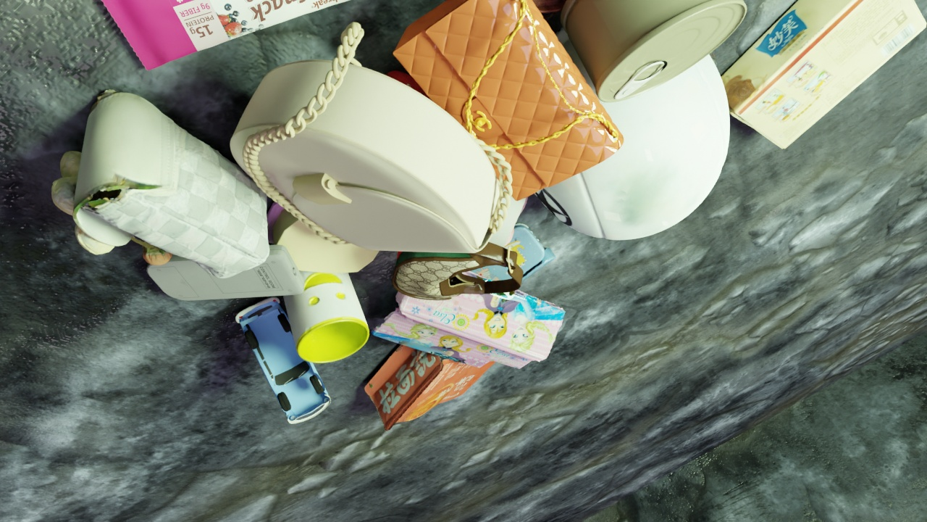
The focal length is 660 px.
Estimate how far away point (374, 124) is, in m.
0.52
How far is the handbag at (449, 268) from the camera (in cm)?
71.9
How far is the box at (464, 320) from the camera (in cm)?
89.1
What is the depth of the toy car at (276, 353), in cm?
80.8
